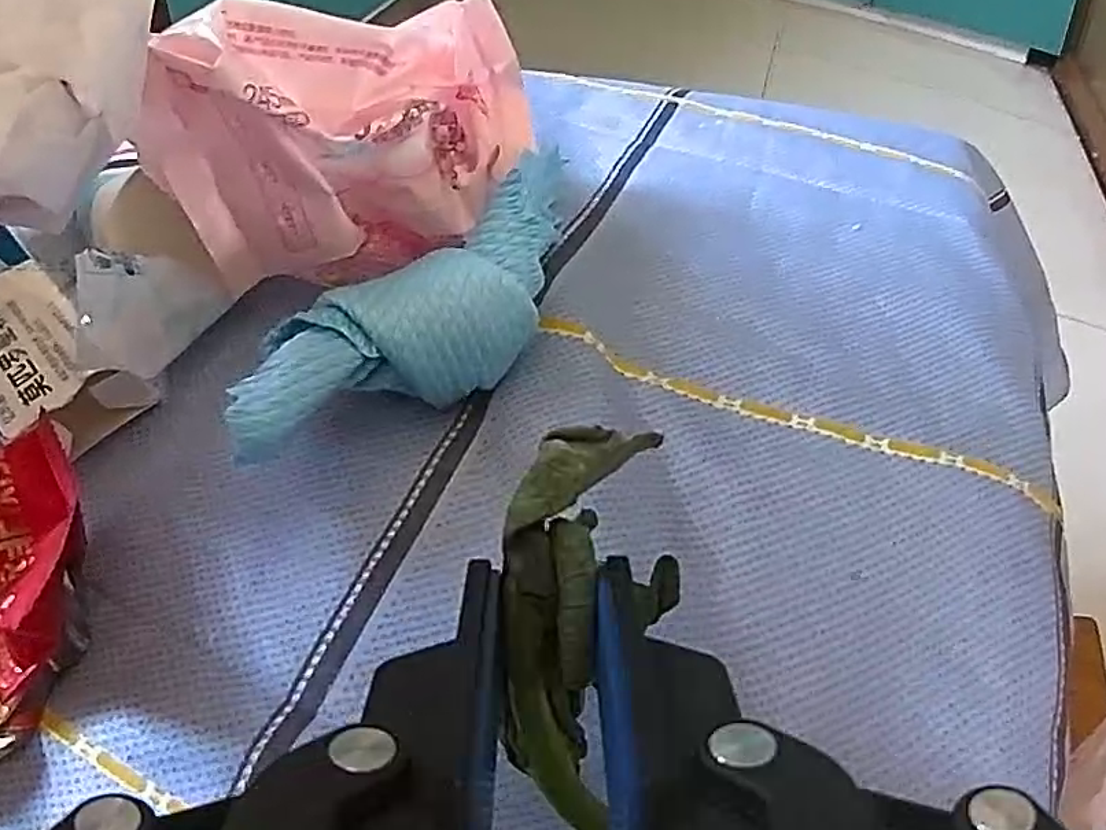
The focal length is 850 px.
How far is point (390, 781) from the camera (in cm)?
7.1
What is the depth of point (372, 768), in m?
0.072
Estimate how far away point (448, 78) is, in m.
0.229
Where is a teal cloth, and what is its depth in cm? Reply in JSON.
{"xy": [416, 332], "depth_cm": 20.5}
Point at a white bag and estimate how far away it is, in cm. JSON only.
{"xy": [15, 30], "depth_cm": 10.8}
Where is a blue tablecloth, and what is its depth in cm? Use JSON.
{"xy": [813, 362], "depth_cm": 23.6}
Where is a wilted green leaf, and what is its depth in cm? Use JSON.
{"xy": [553, 500], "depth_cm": 12.6}
